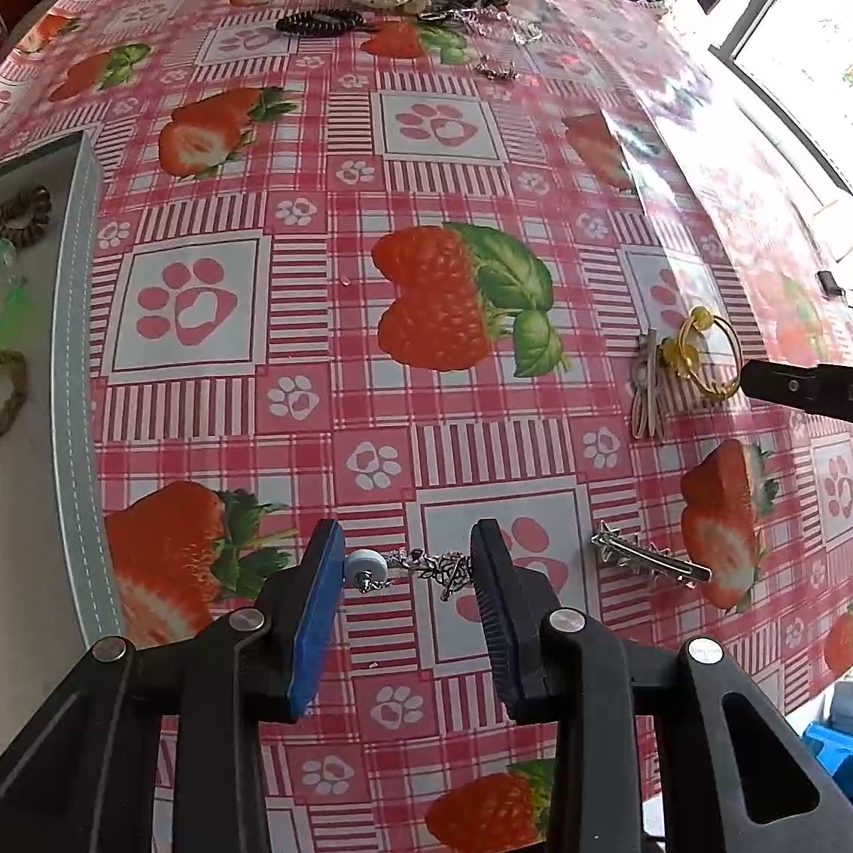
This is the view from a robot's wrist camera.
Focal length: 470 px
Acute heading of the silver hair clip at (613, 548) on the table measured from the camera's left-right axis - 23°
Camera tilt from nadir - 18°
